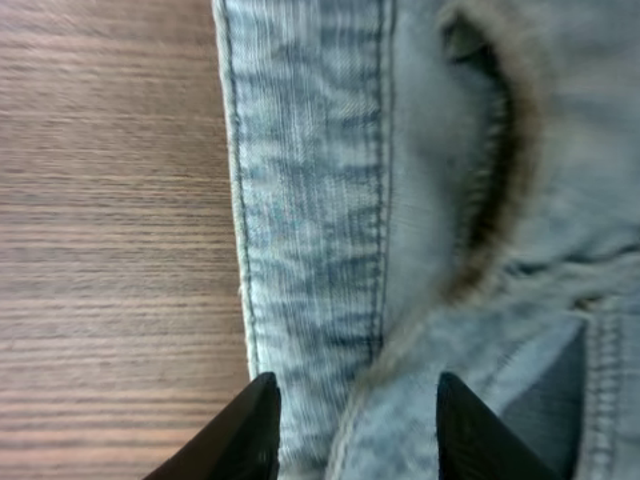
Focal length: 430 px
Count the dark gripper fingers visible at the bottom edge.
There are two dark gripper fingers.
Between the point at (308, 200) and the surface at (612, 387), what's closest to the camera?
The nearer one is the point at (308, 200).
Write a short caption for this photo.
A faded blue denim garment lies on a wood-grain surface in front of a gripper.
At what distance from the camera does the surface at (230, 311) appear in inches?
Estimated at 5.1 inches.
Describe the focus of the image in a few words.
Soft and blurry in places
